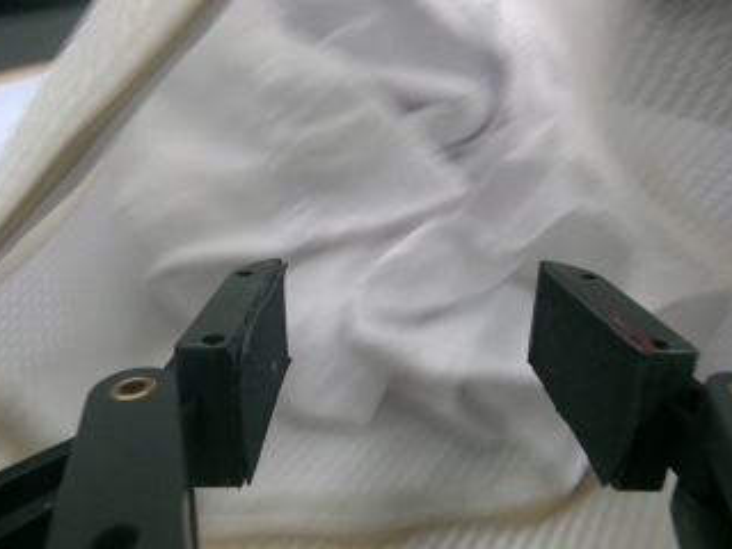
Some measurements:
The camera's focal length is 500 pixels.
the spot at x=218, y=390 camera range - 2.7 in
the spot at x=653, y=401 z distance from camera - 2.7 in
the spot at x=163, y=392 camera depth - 2.5 in
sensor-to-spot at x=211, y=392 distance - 2.7 in
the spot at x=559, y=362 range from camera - 3.5 in
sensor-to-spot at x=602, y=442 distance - 3.0 in
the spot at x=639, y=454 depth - 2.8 in
